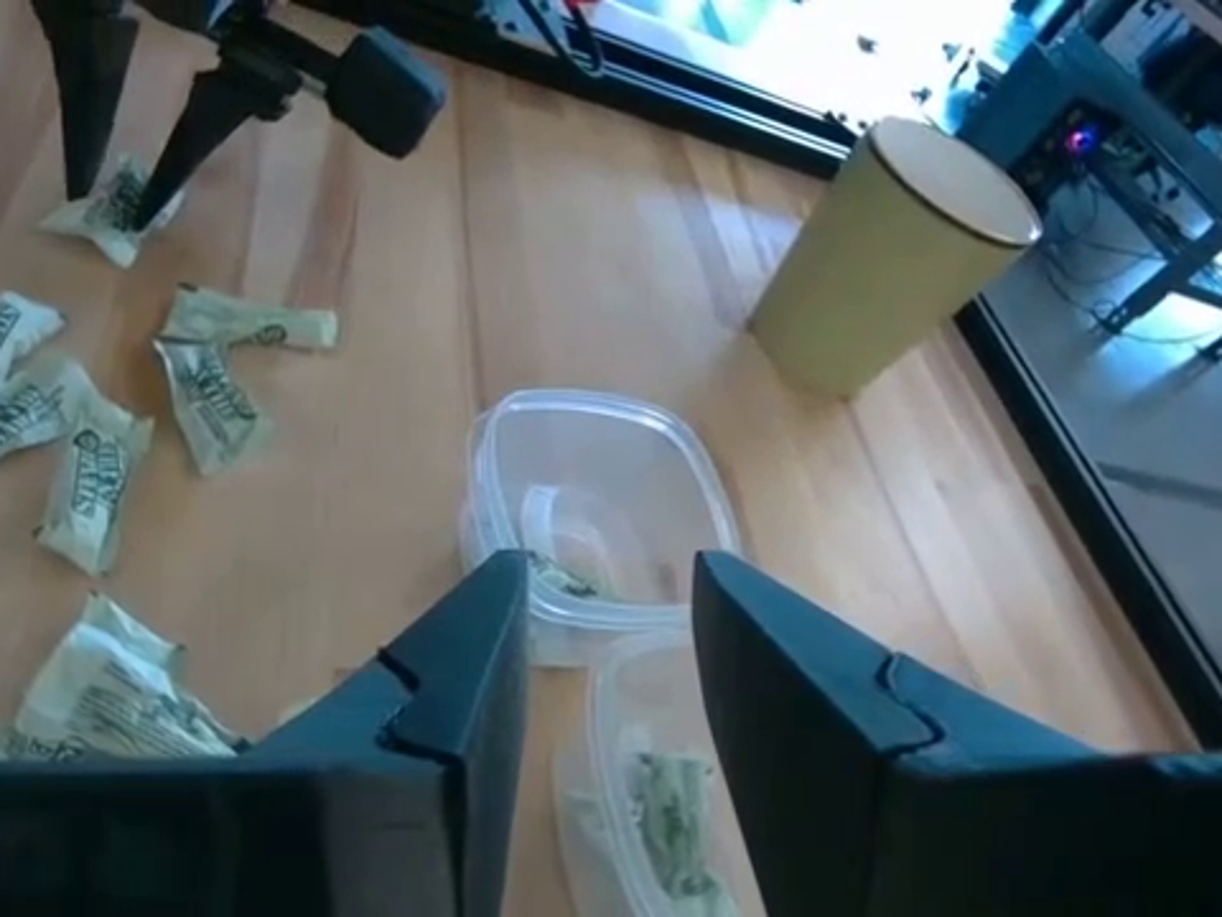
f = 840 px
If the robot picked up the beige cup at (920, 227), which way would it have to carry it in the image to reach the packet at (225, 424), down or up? Down
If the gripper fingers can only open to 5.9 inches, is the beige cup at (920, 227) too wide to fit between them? No
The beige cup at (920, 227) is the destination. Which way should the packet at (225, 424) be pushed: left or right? Right
